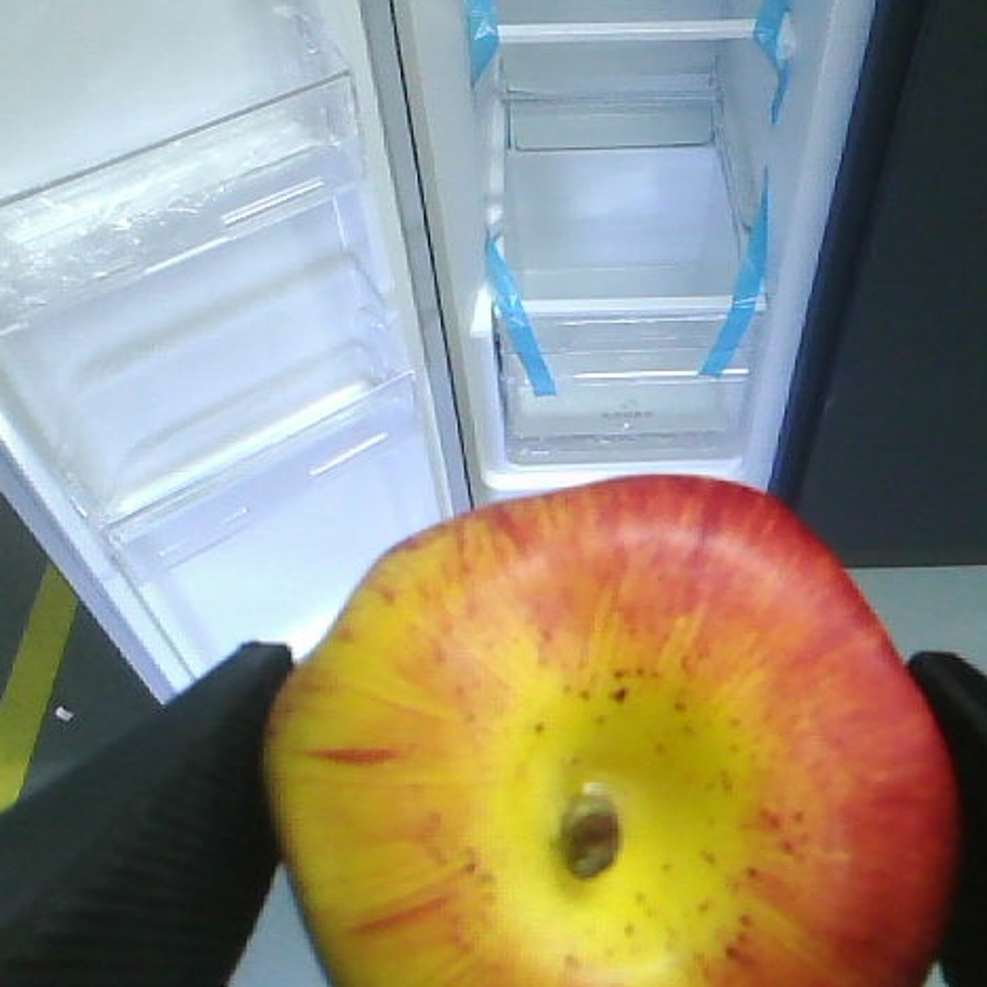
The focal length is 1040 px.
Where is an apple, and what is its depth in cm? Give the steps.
Location: (610, 747)
Edges: (266, 739), (941, 739)
Size in the image = 941 - 266 = 675 px
Real size ~ 6.3 cm
Depth = focal length * real size / size in the image = 1040 * 6.3 / 675 = 9.7 cm
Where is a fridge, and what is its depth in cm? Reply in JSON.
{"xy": [315, 273], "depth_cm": 82.4}
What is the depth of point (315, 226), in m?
0.79
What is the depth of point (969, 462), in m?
1.15
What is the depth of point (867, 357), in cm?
101.6
